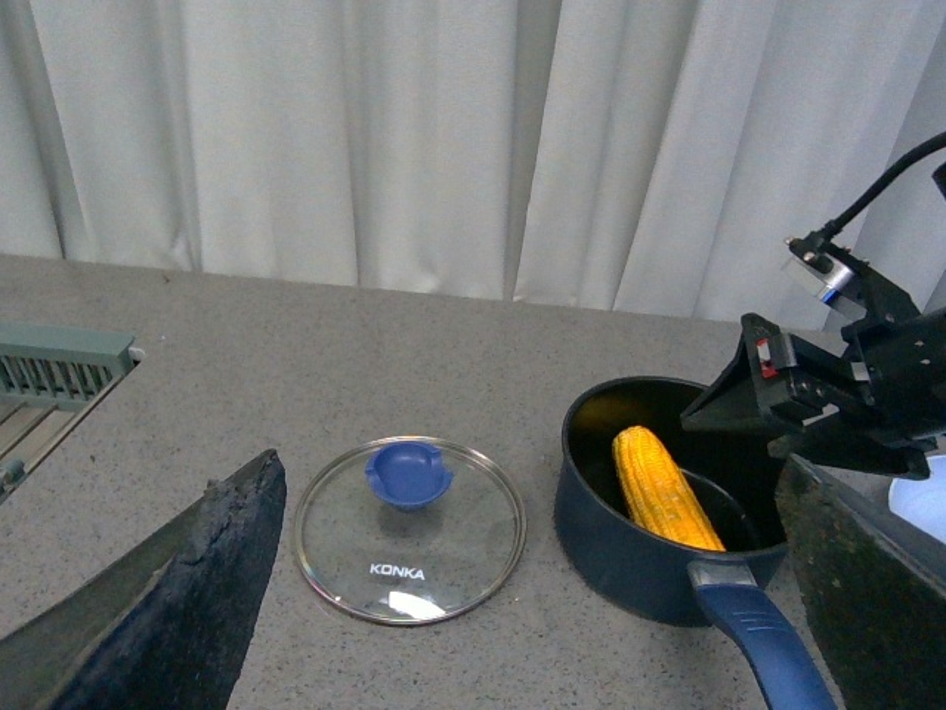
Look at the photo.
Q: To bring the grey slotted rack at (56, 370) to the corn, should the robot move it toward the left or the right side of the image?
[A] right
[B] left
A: A
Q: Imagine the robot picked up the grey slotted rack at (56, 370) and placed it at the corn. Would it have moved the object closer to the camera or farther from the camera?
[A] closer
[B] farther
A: A
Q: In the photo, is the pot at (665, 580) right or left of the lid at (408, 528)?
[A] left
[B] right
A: B
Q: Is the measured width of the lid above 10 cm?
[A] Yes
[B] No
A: A
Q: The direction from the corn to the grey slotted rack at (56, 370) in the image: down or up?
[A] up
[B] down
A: A
